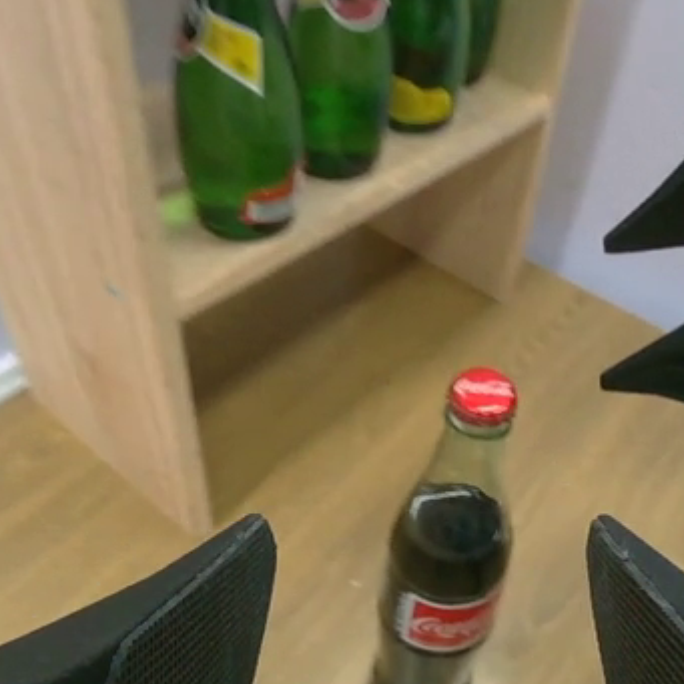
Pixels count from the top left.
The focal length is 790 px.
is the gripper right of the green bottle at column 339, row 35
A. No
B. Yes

B

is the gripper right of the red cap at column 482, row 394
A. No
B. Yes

A

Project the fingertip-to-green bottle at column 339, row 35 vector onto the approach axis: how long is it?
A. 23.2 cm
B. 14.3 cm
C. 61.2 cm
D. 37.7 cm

D

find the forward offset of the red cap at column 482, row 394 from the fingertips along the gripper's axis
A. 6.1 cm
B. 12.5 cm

B

